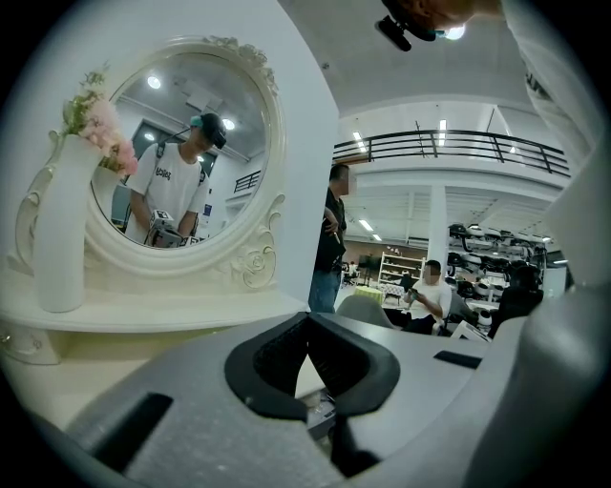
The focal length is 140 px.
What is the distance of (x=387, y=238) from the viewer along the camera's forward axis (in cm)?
547.8

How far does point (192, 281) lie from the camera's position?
0.879 ft

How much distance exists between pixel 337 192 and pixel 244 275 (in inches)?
39.08

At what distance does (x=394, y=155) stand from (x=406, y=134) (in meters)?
0.618

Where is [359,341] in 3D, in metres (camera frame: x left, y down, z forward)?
(-0.027, 0.051, 0.063)

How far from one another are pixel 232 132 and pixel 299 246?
472 mm

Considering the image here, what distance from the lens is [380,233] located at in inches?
207.66

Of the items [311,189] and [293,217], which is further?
[311,189]

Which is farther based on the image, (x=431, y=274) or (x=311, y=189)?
(x=431, y=274)

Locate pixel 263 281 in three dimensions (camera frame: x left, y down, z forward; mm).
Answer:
(136, 126, 437)

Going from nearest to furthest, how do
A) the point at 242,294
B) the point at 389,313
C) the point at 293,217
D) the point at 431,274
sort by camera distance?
1. the point at 242,294
2. the point at 293,217
3. the point at 431,274
4. the point at 389,313

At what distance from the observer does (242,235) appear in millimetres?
358

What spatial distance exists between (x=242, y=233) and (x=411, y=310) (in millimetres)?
1778

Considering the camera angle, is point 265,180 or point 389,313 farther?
point 389,313

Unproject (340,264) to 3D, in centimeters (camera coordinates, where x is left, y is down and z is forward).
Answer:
(-26.6, 17.9, 112.2)

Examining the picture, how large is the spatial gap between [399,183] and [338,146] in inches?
72.73

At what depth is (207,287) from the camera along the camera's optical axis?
0.984 ft

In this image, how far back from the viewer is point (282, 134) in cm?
41.2

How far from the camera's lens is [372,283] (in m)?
5.694

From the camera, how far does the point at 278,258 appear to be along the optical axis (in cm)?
49.3

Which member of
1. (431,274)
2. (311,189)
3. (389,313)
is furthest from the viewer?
(389,313)

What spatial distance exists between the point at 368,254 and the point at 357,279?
1.172 meters

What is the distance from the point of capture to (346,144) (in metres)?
2.970
